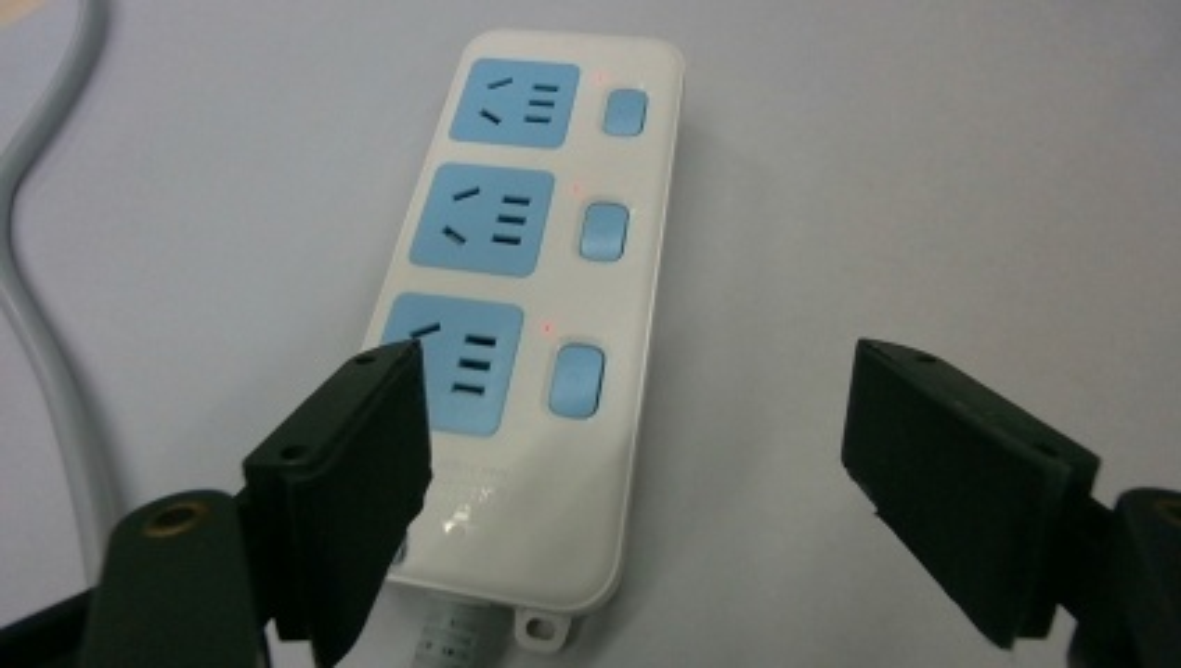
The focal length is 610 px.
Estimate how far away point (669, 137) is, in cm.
17.3
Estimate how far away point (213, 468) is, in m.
0.169
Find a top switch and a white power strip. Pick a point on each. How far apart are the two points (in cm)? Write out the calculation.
Top switch: pixel (625, 118), depth ≈ 17.6 cm
White power strip: pixel (519, 288), depth ≈ 15.4 cm
Offset in the image plane ≈ 5.8 cm
Depth offset = 17.6 - 15.4 = 2.2 cm
Distance = sqrt(offset in the image plane^2 + depth offset^2) = sqrt(5.8^2 + 2.2^2) = 6.2 cm
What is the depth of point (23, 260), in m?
0.202
